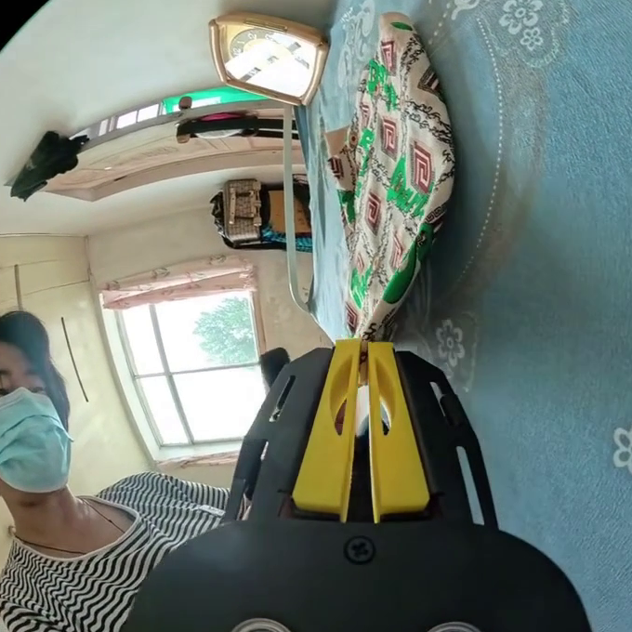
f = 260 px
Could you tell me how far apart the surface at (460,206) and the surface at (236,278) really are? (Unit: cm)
Approximately 366.3 cm.
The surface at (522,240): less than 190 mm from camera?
Yes.
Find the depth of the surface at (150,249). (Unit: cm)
Approximately 338.2 cm.
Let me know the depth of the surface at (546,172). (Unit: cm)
Approximately 9.8 cm.
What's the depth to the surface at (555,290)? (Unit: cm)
Approximately 10.4 cm.
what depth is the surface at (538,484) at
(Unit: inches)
Approximately 3.9 in.
